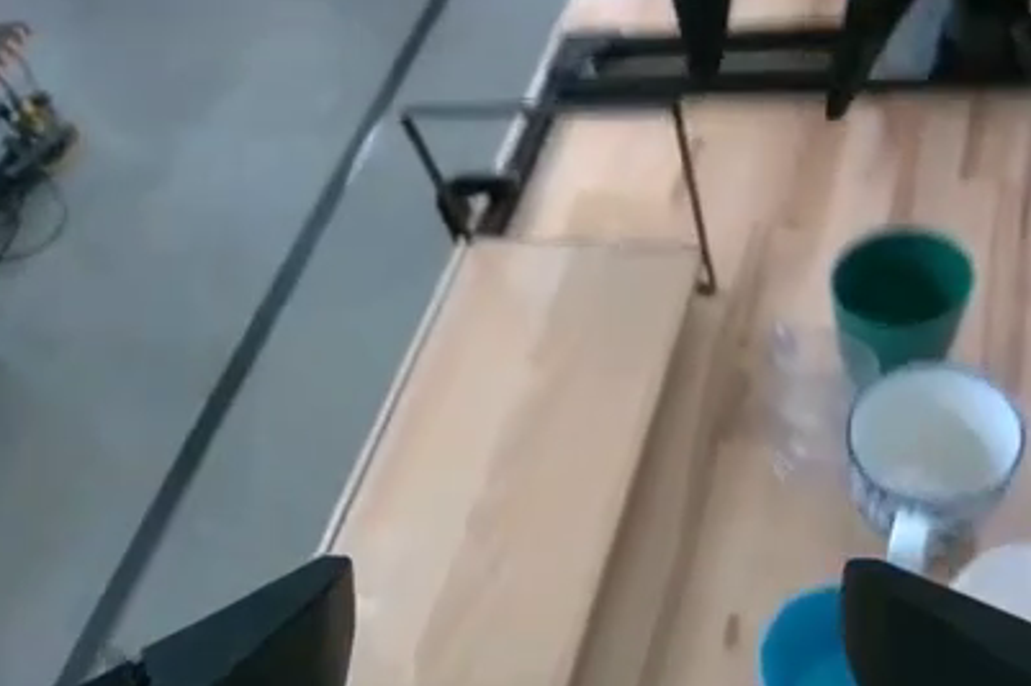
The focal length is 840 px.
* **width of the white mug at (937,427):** 92mm
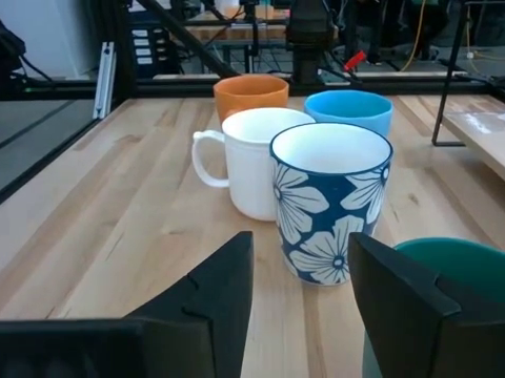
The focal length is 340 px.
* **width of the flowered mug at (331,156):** 69mm
